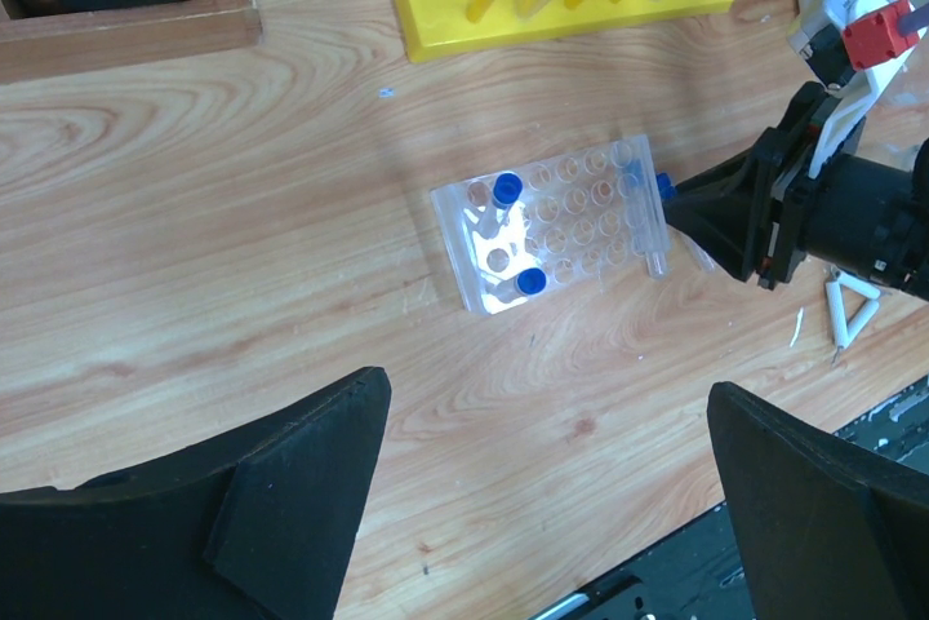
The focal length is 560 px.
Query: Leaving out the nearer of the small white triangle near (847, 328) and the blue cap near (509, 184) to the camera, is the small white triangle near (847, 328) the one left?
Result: Yes
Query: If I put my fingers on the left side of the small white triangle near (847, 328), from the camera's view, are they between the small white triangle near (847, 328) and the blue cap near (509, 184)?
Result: Yes
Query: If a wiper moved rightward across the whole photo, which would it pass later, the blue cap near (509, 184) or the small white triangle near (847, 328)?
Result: The small white triangle
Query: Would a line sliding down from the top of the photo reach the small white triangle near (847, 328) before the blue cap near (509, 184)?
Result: No
